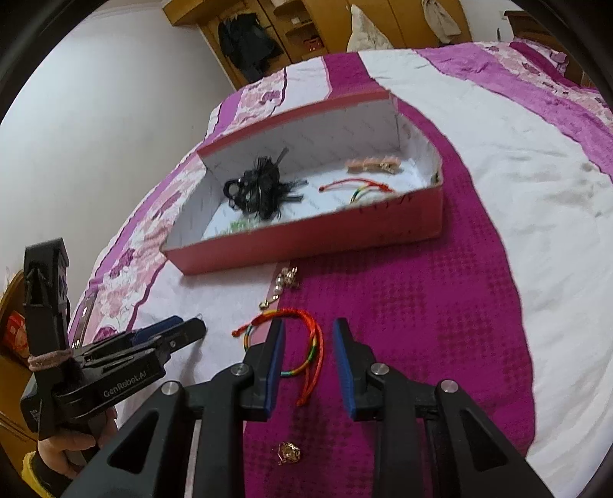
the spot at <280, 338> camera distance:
103 millimetres
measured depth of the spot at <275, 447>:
110 millimetres
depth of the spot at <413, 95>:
390 millimetres
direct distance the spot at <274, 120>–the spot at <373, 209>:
189 millimetres
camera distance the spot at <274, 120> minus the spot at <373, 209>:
97 millimetres
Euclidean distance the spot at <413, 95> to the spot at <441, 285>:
499 millimetres
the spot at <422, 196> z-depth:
137 millimetres
